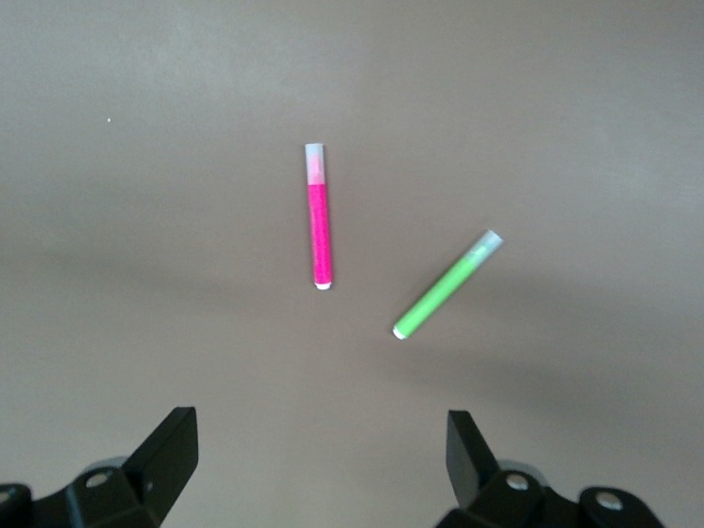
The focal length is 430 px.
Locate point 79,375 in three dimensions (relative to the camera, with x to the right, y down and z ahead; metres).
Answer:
(-0.298, 0.119, 0.456)

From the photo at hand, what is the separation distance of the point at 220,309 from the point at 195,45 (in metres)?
0.243

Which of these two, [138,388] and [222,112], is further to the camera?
[138,388]

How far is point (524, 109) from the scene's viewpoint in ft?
1.183

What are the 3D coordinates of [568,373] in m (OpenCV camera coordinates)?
(0.208, 0.105, 0.413)

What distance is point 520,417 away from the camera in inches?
16.83

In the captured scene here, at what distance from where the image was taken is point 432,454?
0.445 metres

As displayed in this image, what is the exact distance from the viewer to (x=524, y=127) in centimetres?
36.4

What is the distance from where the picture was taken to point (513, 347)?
1.347ft

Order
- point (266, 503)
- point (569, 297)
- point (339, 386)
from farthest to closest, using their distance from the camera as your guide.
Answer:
point (266, 503), point (339, 386), point (569, 297)

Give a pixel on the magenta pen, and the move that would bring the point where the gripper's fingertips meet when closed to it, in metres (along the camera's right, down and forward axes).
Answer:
(319,224), offset (-0.021, -0.097, 0.225)

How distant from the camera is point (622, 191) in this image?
37.0 centimetres

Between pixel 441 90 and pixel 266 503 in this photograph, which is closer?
pixel 441 90

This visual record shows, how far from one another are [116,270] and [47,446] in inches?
9.34

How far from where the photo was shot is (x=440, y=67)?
358 mm

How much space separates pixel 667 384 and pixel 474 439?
39.3 centimetres

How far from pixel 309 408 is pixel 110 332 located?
222mm

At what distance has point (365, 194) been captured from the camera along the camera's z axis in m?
0.388

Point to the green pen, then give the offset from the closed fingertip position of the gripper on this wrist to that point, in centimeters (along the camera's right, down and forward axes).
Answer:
(446,284), offset (9.4, -4.3, 22.7)
